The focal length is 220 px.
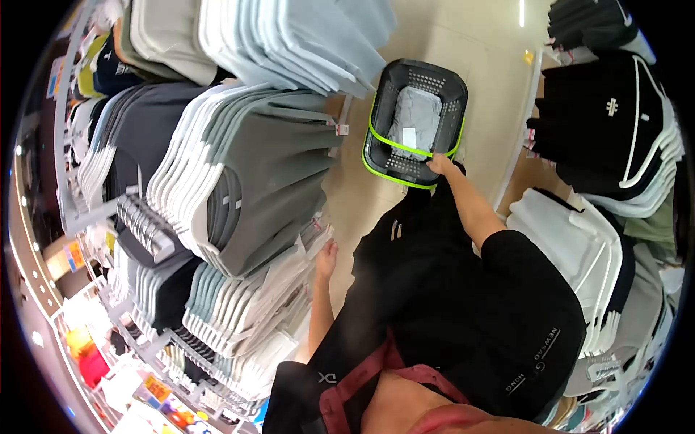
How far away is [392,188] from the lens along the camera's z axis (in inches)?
56.73

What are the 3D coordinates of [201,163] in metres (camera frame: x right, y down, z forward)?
(-0.273, -0.090, 0.328)

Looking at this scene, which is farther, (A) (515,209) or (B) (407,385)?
(A) (515,209)

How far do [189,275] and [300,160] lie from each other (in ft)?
1.693

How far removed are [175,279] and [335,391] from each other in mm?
617

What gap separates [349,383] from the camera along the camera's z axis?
0.184 meters

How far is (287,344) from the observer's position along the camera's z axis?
3.071 feet

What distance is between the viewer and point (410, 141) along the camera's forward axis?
3.904 feet

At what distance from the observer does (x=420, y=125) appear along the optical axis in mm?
1197

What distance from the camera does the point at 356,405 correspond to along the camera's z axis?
165mm

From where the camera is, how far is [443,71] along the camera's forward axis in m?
0.745

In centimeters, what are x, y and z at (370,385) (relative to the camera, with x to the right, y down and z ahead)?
(2.0, 18.8, 18.8)

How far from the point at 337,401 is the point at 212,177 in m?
0.376

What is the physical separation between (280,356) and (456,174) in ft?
3.515

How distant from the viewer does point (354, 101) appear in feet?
4.270

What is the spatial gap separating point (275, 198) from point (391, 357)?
467mm

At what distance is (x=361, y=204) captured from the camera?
1.559 m

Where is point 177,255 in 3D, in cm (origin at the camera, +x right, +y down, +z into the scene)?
(-49.8, 11.9, 48.4)

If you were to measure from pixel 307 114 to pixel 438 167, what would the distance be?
1.349 ft
